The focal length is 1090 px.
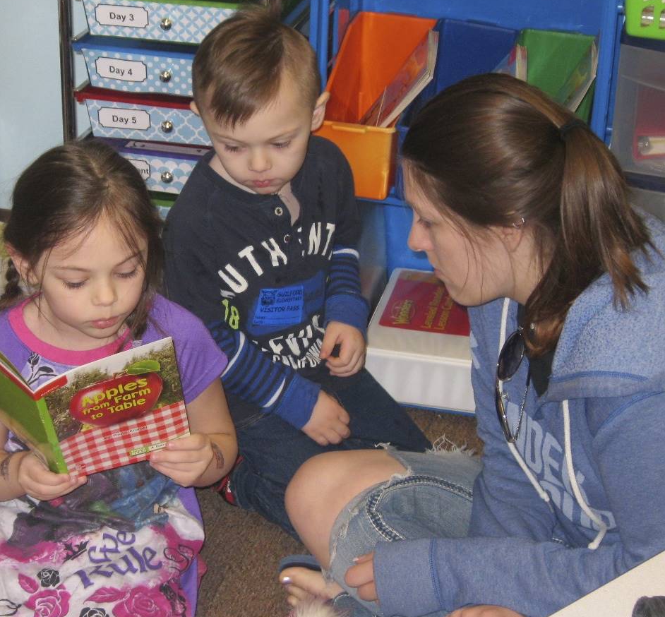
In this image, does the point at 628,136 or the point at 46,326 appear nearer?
the point at 46,326

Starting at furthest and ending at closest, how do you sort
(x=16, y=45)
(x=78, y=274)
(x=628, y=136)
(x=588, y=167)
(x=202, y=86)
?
(x=16, y=45), (x=628, y=136), (x=202, y=86), (x=78, y=274), (x=588, y=167)

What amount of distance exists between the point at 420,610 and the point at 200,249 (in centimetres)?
59

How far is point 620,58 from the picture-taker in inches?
64.9

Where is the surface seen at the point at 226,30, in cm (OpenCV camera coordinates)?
(-14, -36, 142)

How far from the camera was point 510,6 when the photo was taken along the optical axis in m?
1.90

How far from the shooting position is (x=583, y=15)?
6.17 feet

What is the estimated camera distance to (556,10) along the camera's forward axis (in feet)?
6.17

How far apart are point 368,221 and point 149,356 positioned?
93 centimetres

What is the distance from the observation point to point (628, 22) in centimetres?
157

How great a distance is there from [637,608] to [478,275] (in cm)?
47

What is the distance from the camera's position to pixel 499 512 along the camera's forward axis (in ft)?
3.93

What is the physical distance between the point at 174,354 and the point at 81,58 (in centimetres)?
124

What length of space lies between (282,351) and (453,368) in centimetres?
34

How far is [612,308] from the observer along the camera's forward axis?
37.3 inches

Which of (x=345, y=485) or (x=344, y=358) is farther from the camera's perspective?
(x=344, y=358)

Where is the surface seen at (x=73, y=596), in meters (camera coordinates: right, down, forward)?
(-0.29, 0.32, 1.24)

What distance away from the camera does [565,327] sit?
0.98m

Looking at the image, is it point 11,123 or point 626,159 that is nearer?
point 626,159

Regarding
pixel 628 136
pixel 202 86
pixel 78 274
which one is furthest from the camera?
pixel 628 136

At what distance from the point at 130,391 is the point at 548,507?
481 mm

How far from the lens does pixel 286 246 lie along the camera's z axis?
1515 millimetres

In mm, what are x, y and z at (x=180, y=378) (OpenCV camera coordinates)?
(-162, 74, 1166)
